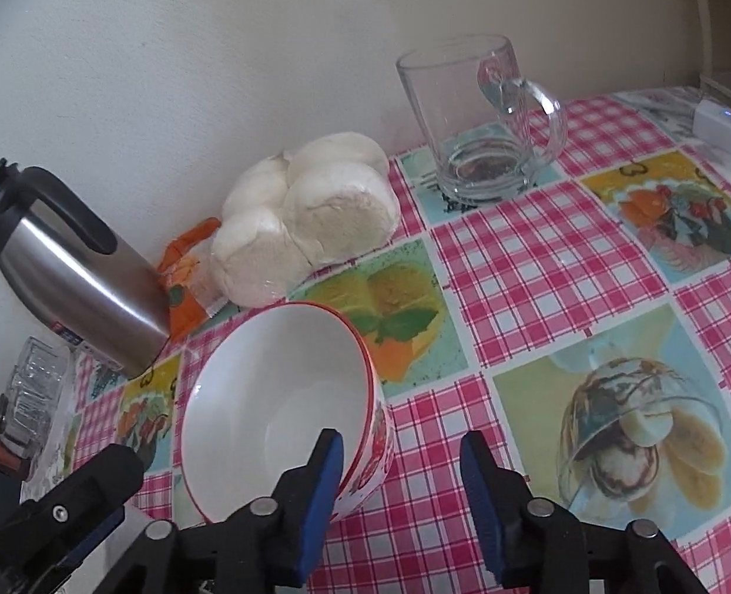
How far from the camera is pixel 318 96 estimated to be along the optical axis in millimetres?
335

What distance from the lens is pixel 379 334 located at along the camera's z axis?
22.3 centimetres

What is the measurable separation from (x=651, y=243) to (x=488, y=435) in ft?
0.525

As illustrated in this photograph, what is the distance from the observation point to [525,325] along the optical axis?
7.23 inches

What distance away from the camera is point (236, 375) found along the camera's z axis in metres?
0.188

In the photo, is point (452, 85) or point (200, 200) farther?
point (200, 200)

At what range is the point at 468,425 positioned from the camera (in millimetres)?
166

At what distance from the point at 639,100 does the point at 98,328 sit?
0.606m

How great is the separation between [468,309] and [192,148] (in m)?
0.343

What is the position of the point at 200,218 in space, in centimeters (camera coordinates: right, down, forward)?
(-20.5, -10.1, 41.0)

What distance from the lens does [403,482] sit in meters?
0.163

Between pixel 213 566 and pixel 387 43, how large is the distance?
40.2 cm

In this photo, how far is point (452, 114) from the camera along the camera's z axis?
0.711ft

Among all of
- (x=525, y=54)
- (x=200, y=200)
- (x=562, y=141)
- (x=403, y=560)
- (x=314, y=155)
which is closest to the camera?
(x=403, y=560)

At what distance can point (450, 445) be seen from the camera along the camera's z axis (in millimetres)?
164

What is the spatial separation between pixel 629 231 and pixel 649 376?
102 mm

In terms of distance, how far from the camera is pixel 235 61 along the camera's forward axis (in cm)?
29.2

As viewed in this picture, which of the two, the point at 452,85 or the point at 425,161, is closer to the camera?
the point at 452,85

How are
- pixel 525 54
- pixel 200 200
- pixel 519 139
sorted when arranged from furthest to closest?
pixel 200 200 > pixel 525 54 > pixel 519 139

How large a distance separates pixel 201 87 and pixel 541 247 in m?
0.354

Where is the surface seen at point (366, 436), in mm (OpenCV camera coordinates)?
(0, 49, 120)

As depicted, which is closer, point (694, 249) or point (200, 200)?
point (694, 249)

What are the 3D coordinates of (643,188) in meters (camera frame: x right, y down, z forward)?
(0.200, -0.089, 0.200)
